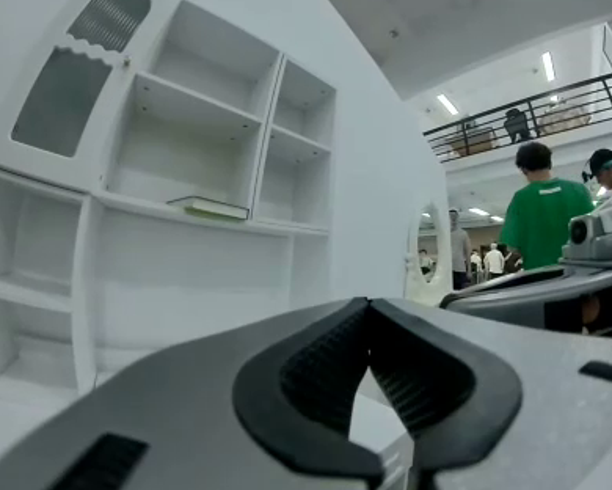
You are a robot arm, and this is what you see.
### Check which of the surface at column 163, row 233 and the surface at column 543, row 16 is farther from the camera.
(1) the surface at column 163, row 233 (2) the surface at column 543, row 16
(2)

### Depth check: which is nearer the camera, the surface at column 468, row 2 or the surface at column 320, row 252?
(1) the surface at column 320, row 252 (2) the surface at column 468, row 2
(1)

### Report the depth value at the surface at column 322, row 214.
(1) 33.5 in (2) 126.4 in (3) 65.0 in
(1)

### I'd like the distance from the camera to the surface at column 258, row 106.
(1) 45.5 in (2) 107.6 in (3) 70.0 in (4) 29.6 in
(4)

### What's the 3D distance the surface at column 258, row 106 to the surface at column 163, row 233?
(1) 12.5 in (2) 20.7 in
(2)

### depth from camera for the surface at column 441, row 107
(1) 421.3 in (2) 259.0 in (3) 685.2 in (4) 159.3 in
(4)

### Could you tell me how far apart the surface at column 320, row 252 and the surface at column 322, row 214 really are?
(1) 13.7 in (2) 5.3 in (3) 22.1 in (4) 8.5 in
(2)

